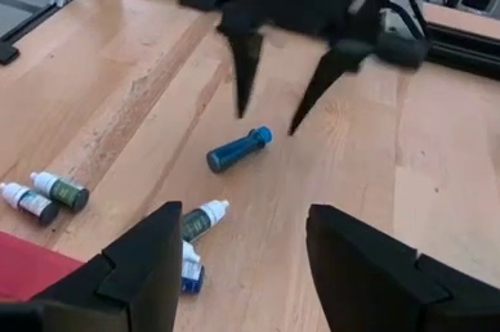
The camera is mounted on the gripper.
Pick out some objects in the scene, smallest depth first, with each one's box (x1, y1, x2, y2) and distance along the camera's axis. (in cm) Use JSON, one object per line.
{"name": "small dropper bottle", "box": [0, 183, 59, 226], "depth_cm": 30.0}
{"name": "small dropper bottle", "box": [180, 201, 229, 242], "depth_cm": 30.3}

